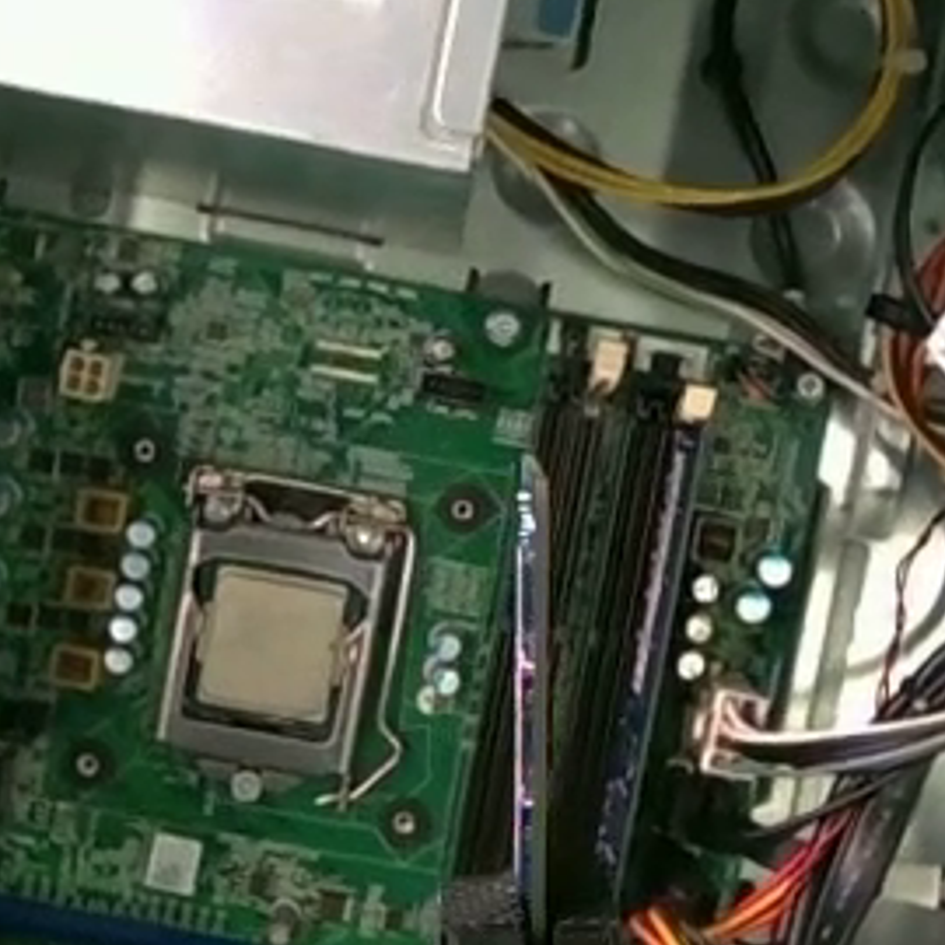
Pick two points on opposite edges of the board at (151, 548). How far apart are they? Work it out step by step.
Real size ≈ 16.2 cm
Edge pixels: (79, 942), (207, 250)
Apparent size = √((207 − 79)² + (942 − 250)²) = 704 px
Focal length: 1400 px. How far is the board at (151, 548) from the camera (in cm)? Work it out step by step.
Distance = focal length × real size / apparent size = 1400 × 16.2 / 704 = 32.2 cm
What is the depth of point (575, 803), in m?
0.313
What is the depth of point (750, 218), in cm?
33.0
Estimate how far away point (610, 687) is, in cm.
31.5
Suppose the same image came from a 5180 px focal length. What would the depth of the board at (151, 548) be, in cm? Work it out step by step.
Distance = focal length × real size / apparent size = 5180 × 16.2 / 704 = 119.2 cm
